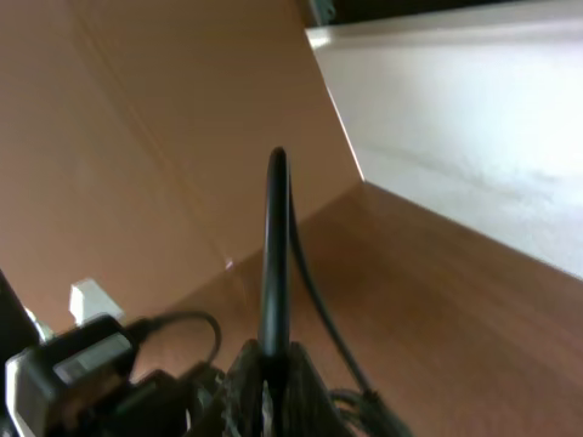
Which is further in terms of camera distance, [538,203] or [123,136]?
[123,136]

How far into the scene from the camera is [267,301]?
9.5 centimetres

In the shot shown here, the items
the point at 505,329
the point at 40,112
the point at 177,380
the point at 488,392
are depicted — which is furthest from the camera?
the point at 40,112

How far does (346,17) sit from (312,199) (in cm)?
43.0

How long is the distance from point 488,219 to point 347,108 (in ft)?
1.304

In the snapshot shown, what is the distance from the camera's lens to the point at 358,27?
75.4 centimetres

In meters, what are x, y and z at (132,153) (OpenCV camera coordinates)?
(-0.319, -0.131, 0.781)

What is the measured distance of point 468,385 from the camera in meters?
0.543

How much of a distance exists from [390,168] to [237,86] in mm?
387

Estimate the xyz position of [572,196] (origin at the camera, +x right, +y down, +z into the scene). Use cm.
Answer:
(37.4, -3.0, 53.3)

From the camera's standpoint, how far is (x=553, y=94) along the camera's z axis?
47.6 centimetres

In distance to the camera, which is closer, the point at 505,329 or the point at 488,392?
the point at 488,392

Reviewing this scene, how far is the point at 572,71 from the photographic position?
1.452 ft

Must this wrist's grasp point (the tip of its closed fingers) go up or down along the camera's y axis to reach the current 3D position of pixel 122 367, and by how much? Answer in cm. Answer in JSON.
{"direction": "down", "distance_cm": 3.5}

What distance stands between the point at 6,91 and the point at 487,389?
0.879 metres

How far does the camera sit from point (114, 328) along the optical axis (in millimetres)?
174

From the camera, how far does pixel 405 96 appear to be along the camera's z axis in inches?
28.27

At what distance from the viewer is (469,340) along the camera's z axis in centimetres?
59.4

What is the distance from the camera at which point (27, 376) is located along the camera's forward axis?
156 millimetres

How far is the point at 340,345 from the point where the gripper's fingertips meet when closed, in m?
0.615

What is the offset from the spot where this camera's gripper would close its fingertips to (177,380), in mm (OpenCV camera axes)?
(-63, 60, 132)

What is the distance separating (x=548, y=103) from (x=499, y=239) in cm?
29.7

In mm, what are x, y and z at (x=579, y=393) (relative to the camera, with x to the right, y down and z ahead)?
(349, 213, 486)

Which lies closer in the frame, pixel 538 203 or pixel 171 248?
pixel 538 203

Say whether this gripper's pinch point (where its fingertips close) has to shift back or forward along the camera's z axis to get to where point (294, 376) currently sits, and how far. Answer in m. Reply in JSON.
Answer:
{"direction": "back", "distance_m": 0.022}

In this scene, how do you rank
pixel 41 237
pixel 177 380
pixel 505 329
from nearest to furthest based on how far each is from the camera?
1. pixel 177 380
2. pixel 505 329
3. pixel 41 237

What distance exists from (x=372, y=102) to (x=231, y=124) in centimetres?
30.3
